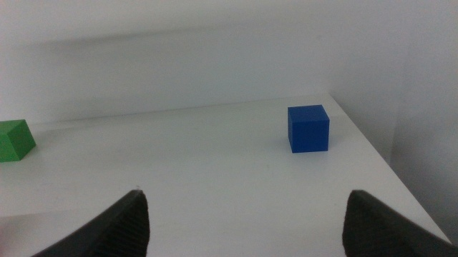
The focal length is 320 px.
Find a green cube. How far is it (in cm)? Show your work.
Pixel: (14, 140)
Endpoints: (17, 120), (17, 160)
Size in the image = 160 - 120 = 40 px
Actual size ≈ 6.8 cm
Depth = focal length * actual size / size in the image = 320 * 6.8 / 40 = 54.4 cm
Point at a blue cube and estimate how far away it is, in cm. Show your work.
Pixel: (308, 128)
Endpoints: (307, 105), (310, 152)
Size in the image = sqrt((310 - 307)^2 + (152 - 105)^2) = 47 px
Actual size ≈ 6.8 cm
Depth = focal length * actual size / size in the image = 320 * 6.8 / 47 = 46.3 cm
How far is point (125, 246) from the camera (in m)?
0.097
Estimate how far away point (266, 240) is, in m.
0.328
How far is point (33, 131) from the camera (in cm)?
62.6
